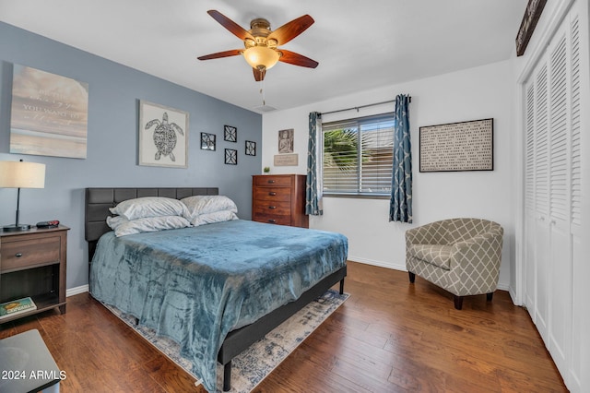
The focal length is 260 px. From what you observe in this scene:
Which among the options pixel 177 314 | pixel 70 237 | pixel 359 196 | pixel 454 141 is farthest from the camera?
pixel 359 196

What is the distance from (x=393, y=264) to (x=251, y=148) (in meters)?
3.23

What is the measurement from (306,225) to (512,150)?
2980mm

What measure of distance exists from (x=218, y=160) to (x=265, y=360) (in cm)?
330

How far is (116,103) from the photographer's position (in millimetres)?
3096

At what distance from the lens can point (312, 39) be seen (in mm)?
2568

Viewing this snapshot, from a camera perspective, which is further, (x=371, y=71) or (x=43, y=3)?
(x=371, y=71)

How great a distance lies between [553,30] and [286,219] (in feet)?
11.6

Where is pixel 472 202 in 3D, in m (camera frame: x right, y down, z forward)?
(2.22, 0.07, 3.21)

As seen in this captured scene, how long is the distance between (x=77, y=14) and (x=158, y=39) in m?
0.62

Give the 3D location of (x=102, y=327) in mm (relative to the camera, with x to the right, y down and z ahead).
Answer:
(-1628, 1105, 2178)

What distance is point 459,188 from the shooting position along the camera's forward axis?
10.8 feet

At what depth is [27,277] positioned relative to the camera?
2.47 m

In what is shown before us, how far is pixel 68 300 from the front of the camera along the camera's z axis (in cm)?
268

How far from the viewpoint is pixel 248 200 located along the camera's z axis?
4980mm

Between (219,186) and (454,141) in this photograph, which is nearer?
(454,141)

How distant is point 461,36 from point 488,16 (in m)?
0.30

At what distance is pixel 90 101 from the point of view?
9.46 ft

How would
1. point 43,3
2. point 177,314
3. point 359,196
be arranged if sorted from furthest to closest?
point 359,196 → point 43,3 → point 177,314

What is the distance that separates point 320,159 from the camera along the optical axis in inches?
175

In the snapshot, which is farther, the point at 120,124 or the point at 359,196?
the point at 359,196

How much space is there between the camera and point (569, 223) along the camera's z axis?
1517mm

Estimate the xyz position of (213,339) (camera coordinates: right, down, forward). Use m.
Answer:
(-0.46, 0.80, 1.44)
